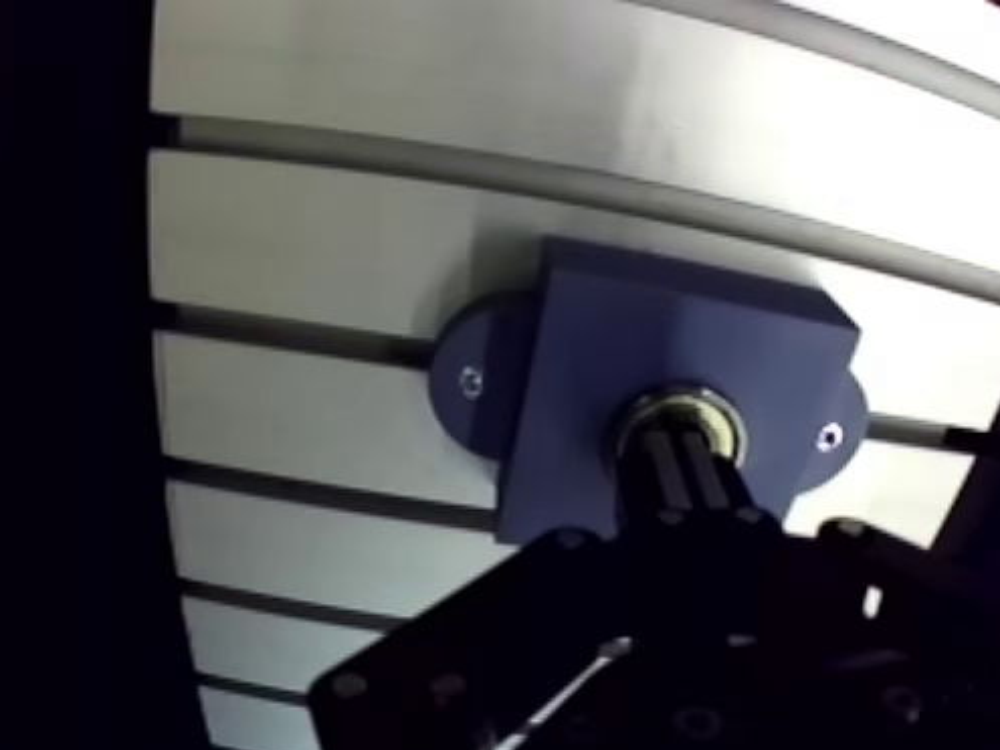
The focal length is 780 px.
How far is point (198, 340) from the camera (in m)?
0.194
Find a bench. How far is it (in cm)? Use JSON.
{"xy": [330, 243], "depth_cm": 18.3}
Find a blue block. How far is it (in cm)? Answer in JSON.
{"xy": [673, 354], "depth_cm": 17.1}
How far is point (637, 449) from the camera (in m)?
0.171
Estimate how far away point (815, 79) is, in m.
0.165
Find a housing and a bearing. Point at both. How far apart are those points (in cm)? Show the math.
Housing: at (572, 375), depth ≈ 17.3 cm
Bearing: at (693, 401), depth ≈ 17.3 cm
Offset in the image plane ≈ 2.8 cm
Depth offset = 17.3 − 17.3 = 0.0 cm
Straight-line distance = √(offset in the image plane² + depth offset²) = √(2.8² + 0.0²) = 2.8 cm
